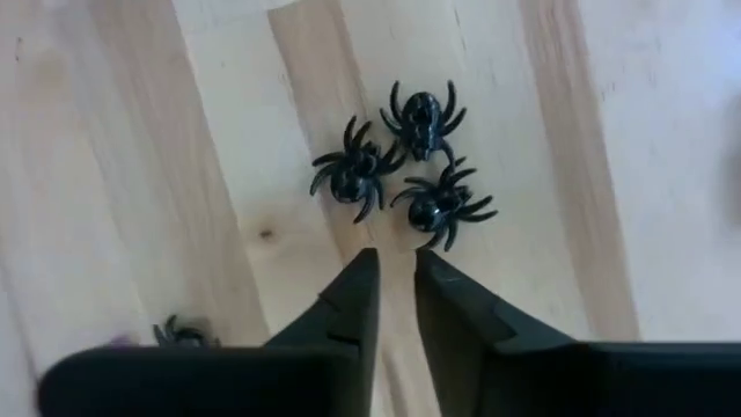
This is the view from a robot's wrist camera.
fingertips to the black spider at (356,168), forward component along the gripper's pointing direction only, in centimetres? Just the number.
3.0
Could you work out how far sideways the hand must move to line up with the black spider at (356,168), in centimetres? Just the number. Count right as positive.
-1.5
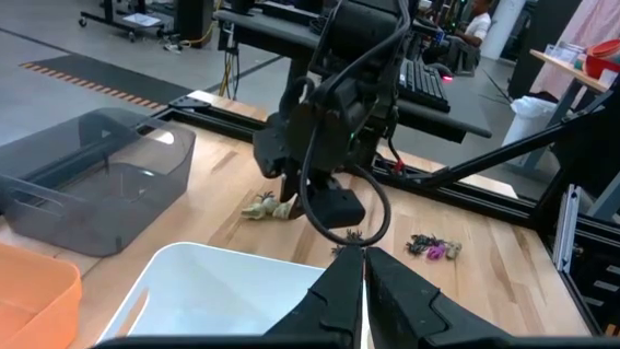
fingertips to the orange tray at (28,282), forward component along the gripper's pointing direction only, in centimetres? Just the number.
15.9
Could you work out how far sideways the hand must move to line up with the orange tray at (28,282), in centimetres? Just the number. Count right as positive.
-26.9
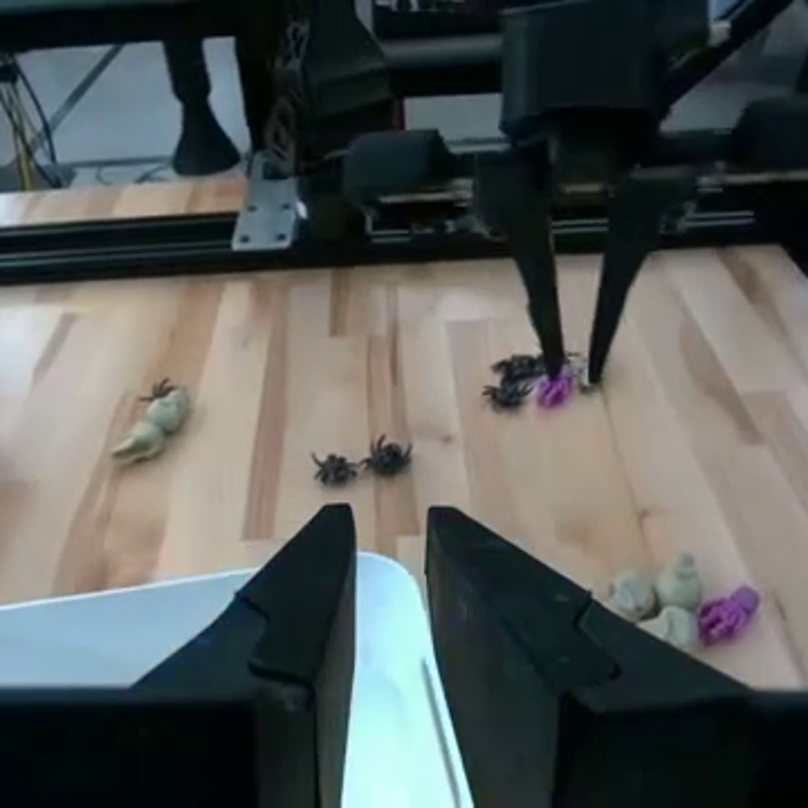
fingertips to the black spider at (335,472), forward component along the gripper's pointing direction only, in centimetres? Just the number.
30.2
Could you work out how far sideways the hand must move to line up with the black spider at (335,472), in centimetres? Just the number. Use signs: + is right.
-0.5
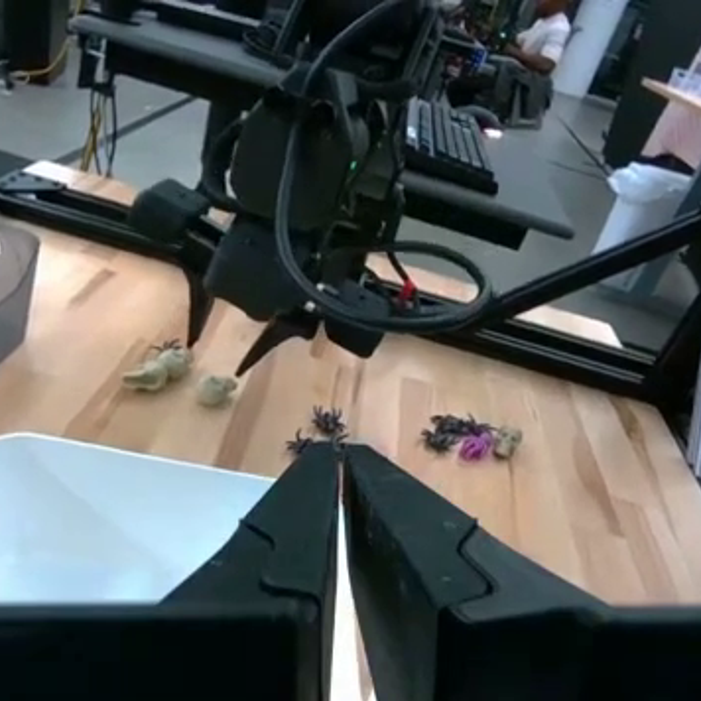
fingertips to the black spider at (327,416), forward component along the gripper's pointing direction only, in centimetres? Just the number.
37.0
